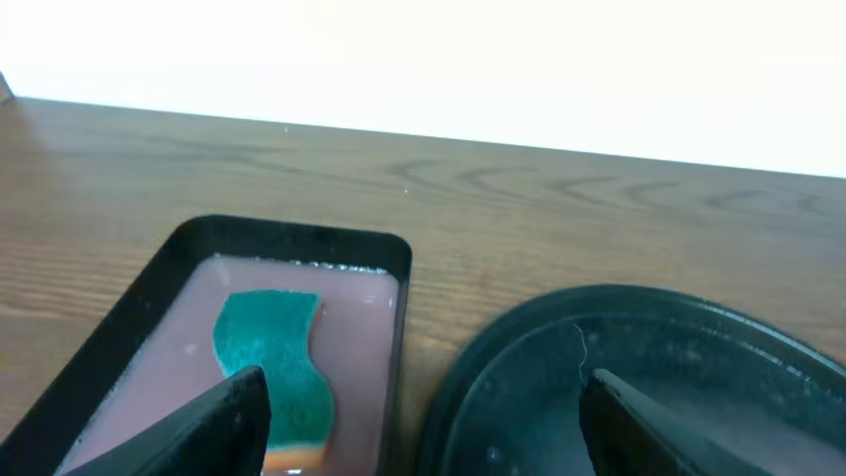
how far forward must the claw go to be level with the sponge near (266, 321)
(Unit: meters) 0.159 meters
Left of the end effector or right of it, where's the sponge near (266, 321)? left
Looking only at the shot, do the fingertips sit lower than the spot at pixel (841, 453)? no
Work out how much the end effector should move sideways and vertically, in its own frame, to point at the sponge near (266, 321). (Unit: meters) 0.106 meters left, 0.102 meters down
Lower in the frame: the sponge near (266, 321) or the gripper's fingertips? the gripper's fingertips
